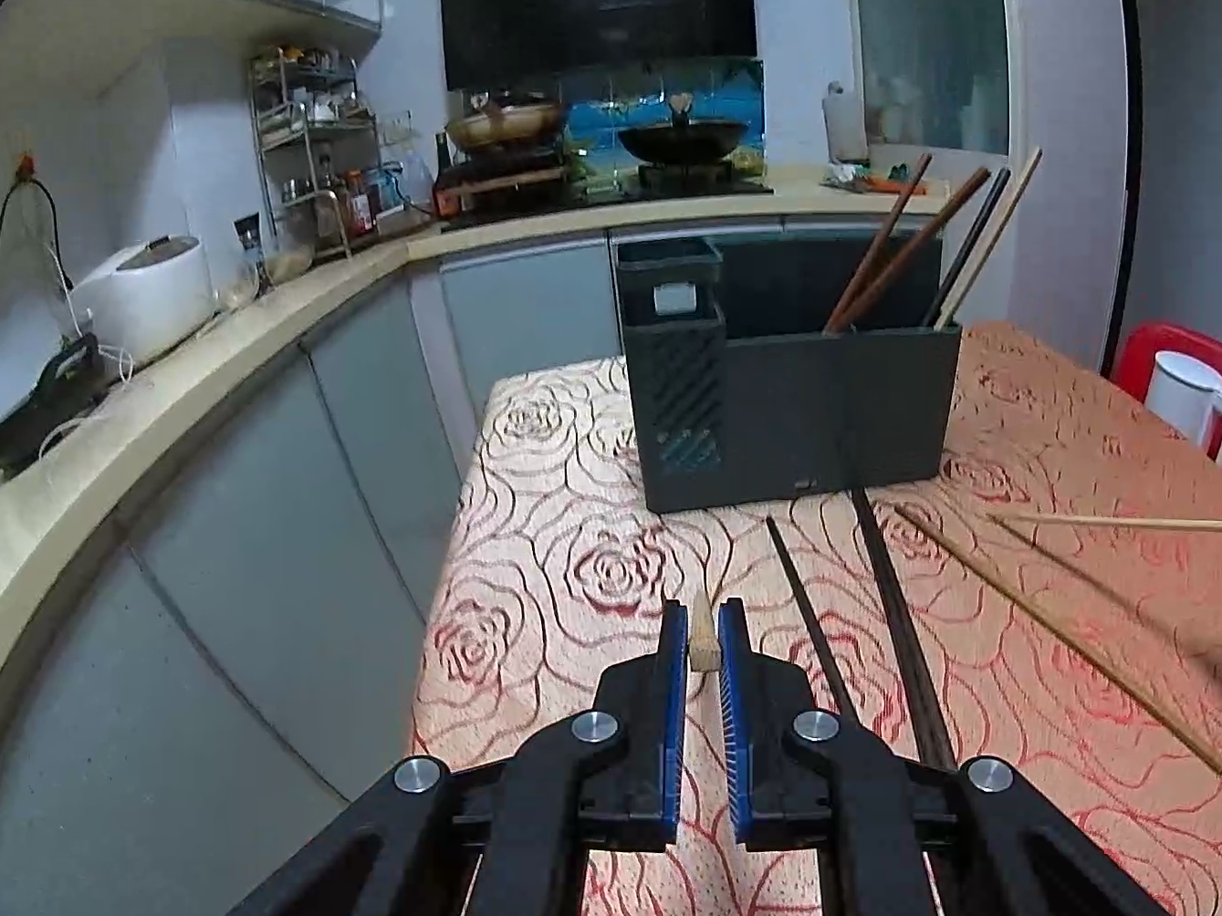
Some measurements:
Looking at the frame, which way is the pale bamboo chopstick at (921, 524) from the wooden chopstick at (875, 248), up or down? down
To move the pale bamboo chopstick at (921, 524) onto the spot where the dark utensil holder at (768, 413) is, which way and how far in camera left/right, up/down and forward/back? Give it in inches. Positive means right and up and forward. [-3.9, 2.7, -0.1]
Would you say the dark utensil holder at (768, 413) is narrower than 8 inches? yes
